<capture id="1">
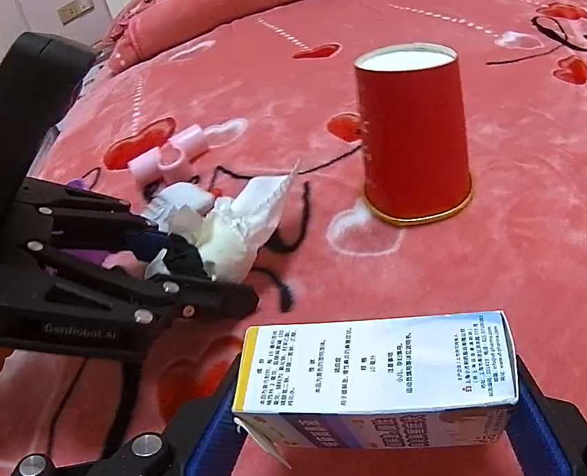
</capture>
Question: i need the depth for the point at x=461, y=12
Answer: approximately 49.7 cm

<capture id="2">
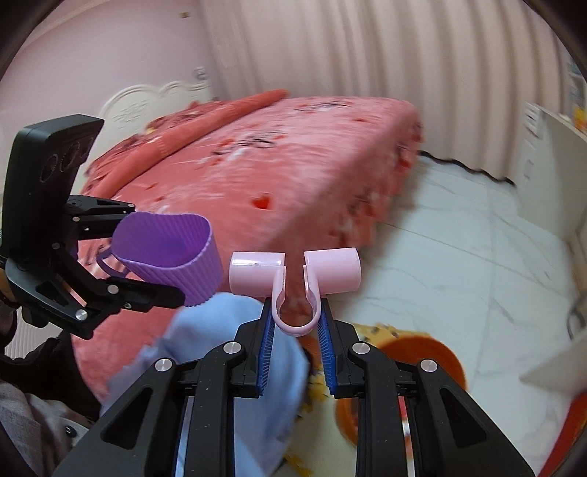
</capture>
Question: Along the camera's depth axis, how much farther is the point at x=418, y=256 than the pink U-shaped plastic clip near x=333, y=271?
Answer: approximately 76.6 cm

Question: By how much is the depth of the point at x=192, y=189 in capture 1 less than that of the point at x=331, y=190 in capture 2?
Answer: 25.9 cm

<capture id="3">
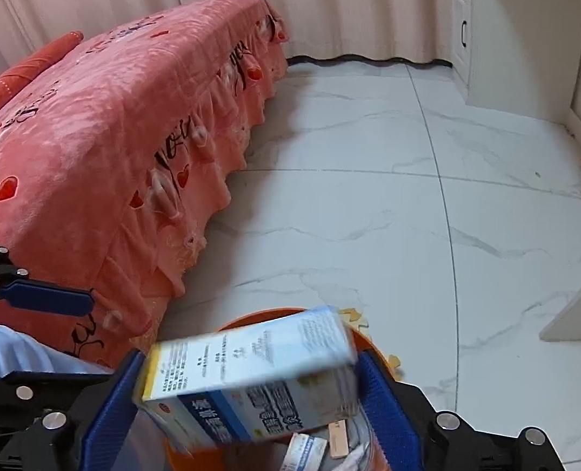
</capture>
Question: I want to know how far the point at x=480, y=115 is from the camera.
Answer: approximately 115.8 cm

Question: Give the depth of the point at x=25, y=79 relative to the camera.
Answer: approximately 101.6 cm

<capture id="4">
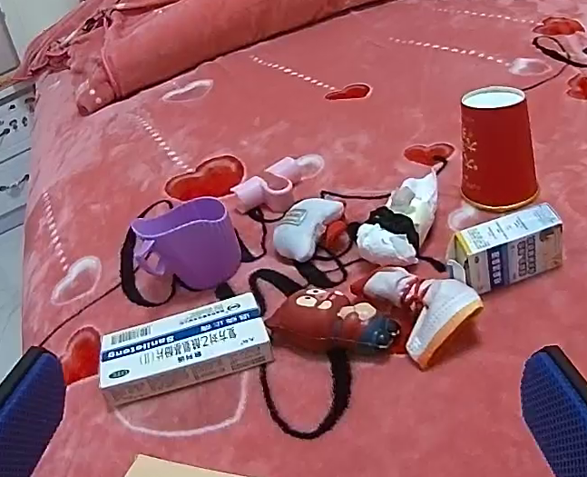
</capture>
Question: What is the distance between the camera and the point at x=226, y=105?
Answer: approximately 76.2 cm

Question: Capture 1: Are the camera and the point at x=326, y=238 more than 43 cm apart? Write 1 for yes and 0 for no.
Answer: 0

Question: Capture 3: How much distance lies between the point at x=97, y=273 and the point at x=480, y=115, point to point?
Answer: approximately 141.5 cm

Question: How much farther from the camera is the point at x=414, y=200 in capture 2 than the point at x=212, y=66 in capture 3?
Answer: 39.7 cm

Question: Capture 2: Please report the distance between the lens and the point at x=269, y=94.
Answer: approximately 141.9 cm

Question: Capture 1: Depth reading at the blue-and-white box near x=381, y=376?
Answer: approximately 9.6 cm

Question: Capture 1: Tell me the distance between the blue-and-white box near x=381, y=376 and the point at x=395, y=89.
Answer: approximately 13.4 cm

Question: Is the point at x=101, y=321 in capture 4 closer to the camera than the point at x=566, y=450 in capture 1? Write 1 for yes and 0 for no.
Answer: 0

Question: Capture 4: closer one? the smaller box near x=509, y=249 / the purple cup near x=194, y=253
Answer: the smaller box

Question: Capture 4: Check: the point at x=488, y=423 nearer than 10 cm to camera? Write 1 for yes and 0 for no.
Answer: 0

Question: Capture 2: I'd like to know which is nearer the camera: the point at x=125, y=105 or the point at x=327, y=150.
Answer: the point at x=327, y=150

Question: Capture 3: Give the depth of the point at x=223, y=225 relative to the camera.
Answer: approximately 92.6 cm

